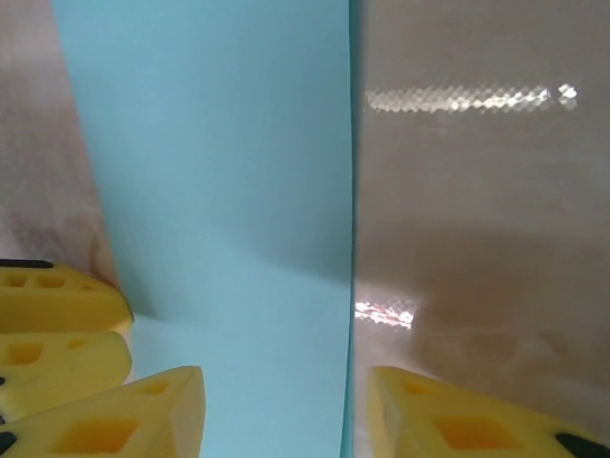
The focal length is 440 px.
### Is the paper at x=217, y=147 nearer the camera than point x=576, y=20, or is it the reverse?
Point x=576, y=20 is closer.

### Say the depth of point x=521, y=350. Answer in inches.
I'd estimate 3.4 inches.

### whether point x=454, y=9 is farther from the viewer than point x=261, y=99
No.

